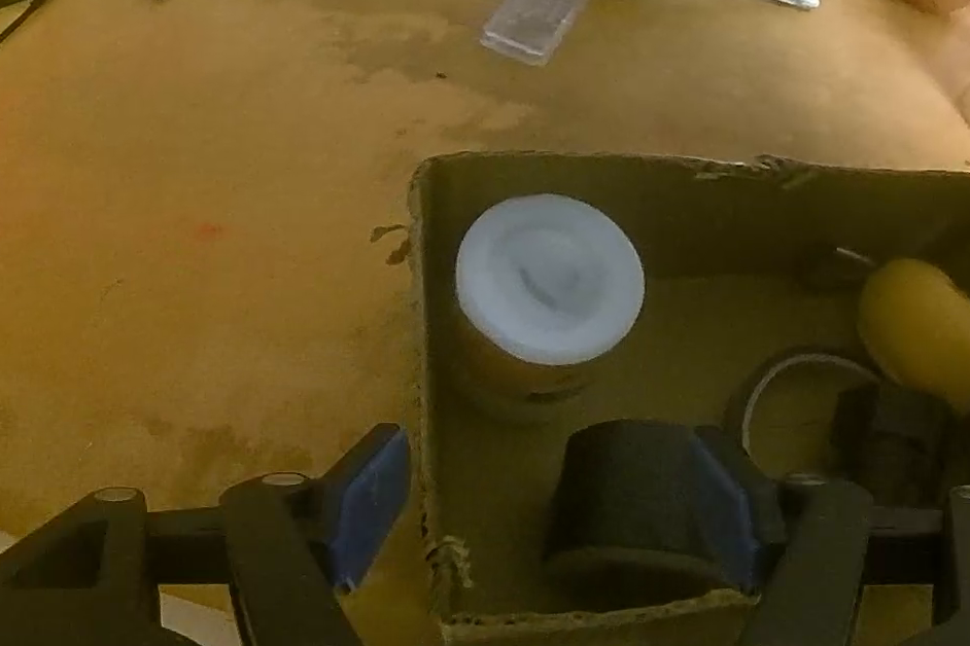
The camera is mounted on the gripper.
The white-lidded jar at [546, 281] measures 54 millimeters across.
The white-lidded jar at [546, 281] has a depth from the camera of 219 millimeters.
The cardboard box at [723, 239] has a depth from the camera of 278 millimeters.
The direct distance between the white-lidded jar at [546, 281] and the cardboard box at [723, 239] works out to 89 millimeters.
